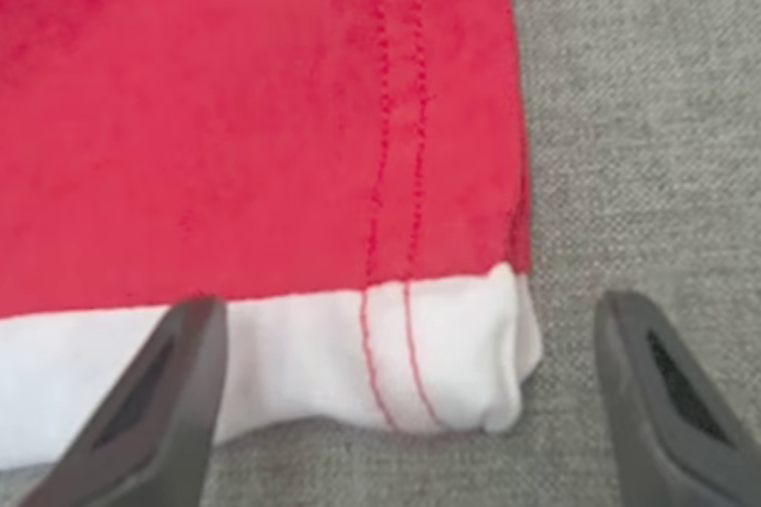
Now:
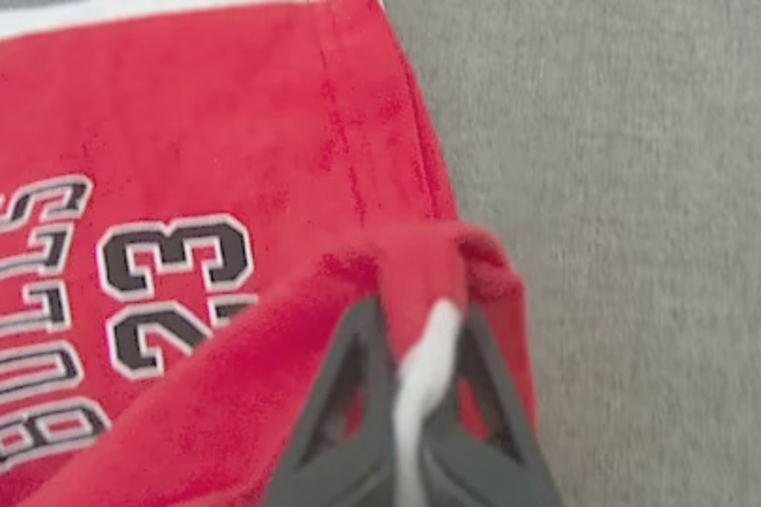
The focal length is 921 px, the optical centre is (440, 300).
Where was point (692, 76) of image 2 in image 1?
out of view
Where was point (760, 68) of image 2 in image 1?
out of view
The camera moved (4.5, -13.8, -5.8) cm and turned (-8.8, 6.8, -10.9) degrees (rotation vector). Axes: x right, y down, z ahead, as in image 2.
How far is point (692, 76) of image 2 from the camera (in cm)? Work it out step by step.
In image 1: out of view, so can't triangulate
Estimated depth ≈ 23.3 cm
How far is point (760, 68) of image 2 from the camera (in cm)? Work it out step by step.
In image 1: out of view, so can't triangulate
Estimated depth ≈ 23.4 cm
